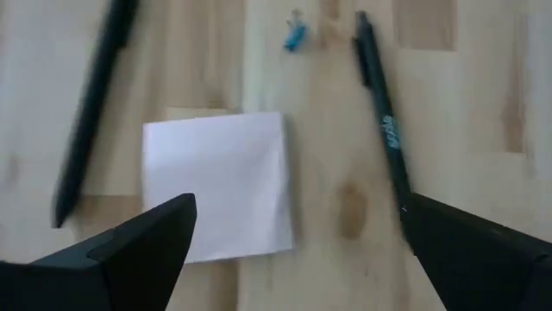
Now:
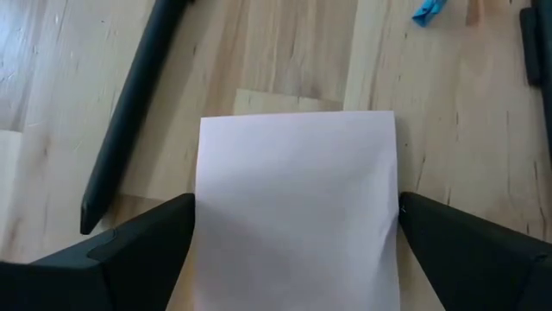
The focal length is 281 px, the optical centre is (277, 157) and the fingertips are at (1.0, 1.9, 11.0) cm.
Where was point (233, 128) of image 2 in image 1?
[168, 131]
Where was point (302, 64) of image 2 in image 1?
[211, 84]
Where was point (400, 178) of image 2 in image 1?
[289, 155]
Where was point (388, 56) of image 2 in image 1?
[270, 73]
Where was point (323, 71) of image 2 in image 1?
[227, 88]
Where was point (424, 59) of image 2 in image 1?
[295, 73]
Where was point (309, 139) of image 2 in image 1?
[221, 136]
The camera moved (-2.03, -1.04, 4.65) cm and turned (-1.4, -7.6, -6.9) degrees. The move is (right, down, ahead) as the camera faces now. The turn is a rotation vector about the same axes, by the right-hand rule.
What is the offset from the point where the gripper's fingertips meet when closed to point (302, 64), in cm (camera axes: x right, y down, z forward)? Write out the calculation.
Match in image 1: (211, 84)
Lens distortion: small
Corrected for the turn = (211, 84) rotated by (1.4, 7.6, 6.9) degrees = (258, 73)
Shift in x = 258 − 302 = -44 px
Pixels from centre = 258 − 277 = -19 px
Depth = (focal length × move right − pixels from centre × move ahead) ÷ shift = (281 × (-2.03) − (-19) × 4.65) ÷ (-44) = (-570.43 − (-88.35)) ÷ (-44) = -482.08 ÷ (-44) = 11.0 cm
Right of the camera = (x − centre x) × depth ÷ focal length = (302 − 277) × 11.0 ÷ 281 = 1.0 cm
Down from the camera = (y − centre y) × depth ÷ focal length = (64 − 157) × 11.0 ÷ 281 = -3.6 cm
Offset = (right, down, depth) − fingertips = (1.0, -3.6, 11.0) − (1.0, 1.9, 11.0) = (0.0, -5.5, 0.0) cm
Between the fingers? no
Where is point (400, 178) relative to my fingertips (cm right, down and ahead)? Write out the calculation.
Match in image 1: (289, 155)
Lens distortion: small
Corrected for the turn = (289, 155) rotated by (1.4, 7.6, 6.9) degrees = (327, 152)
Shift in x = 327 − 400 = -73 px
Pixels from centre = 327 − 277 = 50 px
Depth = (focal length × move right − pixels from centre × move ahead) ÷ shift = (281 × (-2.03) − 50 × 4.65) ÷ (-73) = (-570.43 − 232.5) ÷ (-73) = -802.93 ÷ (-73) = 11.0 cm
Right of the camera = (x − centre x) × depth ÷ focal length = (400 − 277) × 11.0 ÷ 281 = 4.8 cm
Down from the camera = (y − centre y) × depth ÷ focal length = (178 − 157) × 11.0 ÷ 281 = 0.8 cm
Offset = (right, down, depth) − fingertips = (4.8, 0.8, 11.0) − (1.0, 1.9, 11.0) = (3.8, -1.1, 0.0) cm
Between the fingers? maybe
